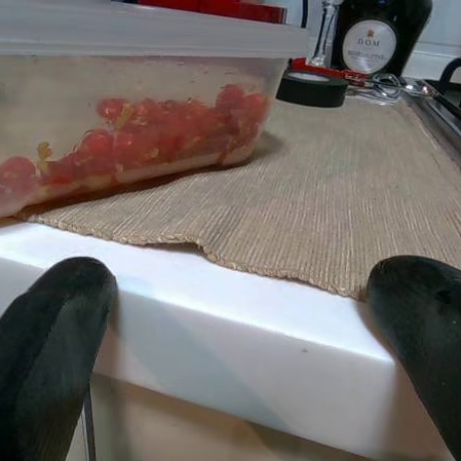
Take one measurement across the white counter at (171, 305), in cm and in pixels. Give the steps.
Real size ≈ 4.0 cm
Edges: (146, 386), (188, 253)
Size in pixels = √((188 − 146)² + (386 − 253)²) = 139 px
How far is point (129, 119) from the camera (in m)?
0.144
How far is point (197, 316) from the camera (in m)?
0.106
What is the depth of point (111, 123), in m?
0.140
